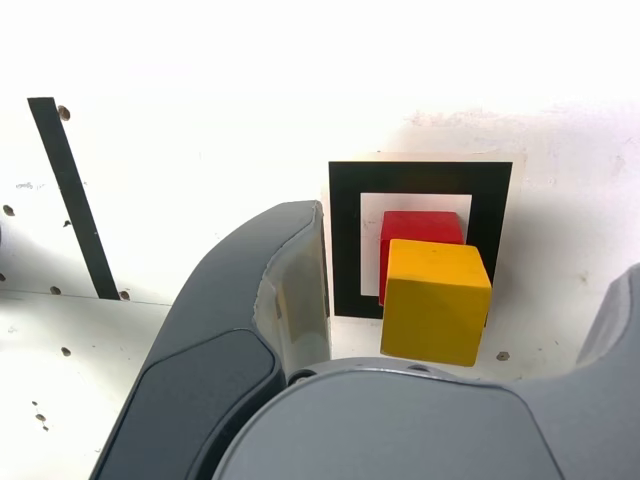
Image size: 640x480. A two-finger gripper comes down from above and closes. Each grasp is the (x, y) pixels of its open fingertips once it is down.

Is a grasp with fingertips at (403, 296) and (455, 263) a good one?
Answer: No

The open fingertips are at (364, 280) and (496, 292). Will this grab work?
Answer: Yes

